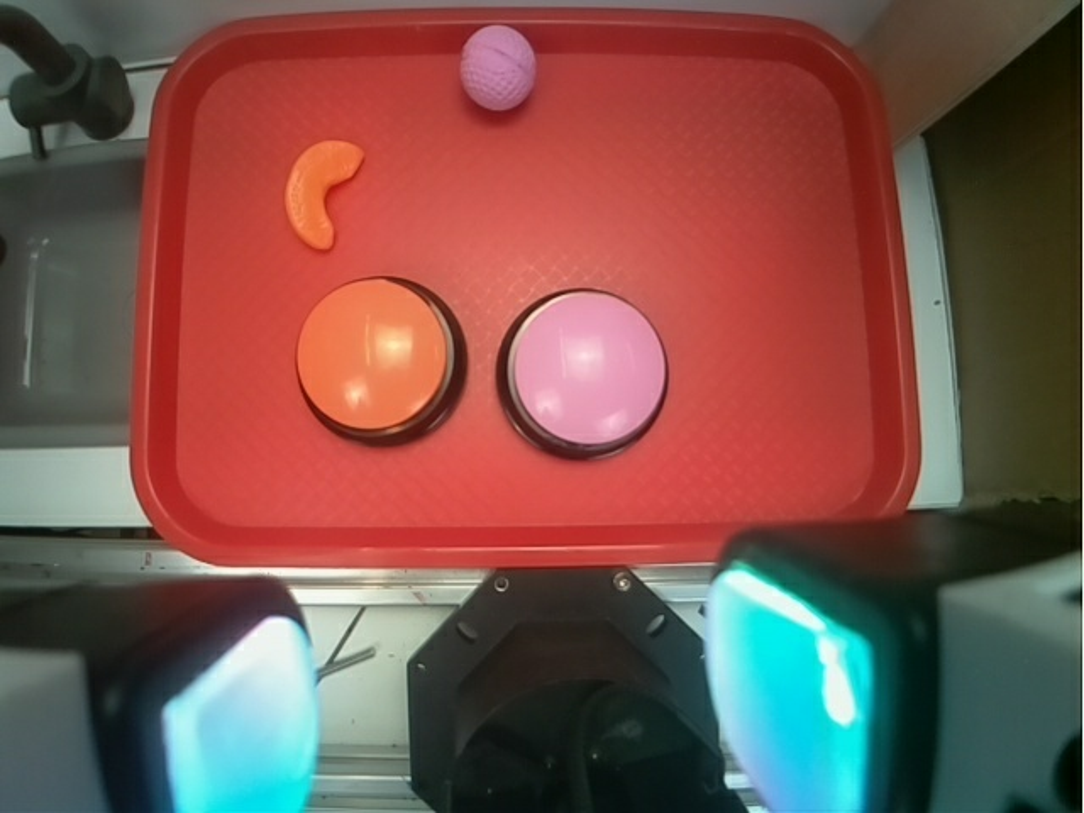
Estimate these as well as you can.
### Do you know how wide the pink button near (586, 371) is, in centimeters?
Just about 8.6 cm.

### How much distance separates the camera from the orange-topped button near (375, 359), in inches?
10.9 in from the camera.

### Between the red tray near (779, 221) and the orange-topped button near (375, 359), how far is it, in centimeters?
Approximately 23.4 cm.

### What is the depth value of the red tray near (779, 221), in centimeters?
Around 30.7 cm.

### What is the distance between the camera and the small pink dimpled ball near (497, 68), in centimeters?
That's 27.9 cm.

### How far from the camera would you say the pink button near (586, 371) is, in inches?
Approximately 11.0 in.

